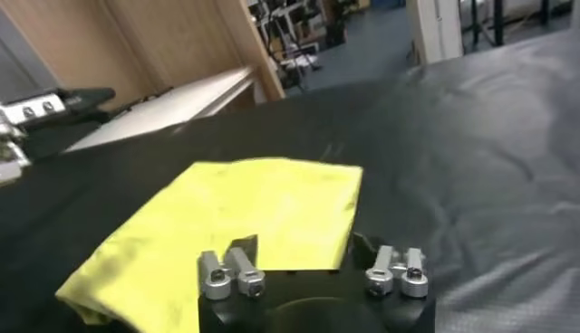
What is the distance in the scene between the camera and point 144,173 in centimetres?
41.3

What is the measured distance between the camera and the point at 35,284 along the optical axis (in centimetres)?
24.6

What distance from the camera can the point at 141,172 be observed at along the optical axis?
0.418 m

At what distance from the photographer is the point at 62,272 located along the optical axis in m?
0.258

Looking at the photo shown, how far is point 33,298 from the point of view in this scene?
0.233 metres

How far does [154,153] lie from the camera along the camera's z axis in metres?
0.471

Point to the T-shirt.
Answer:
[244,217]

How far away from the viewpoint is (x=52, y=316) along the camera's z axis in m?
0.217
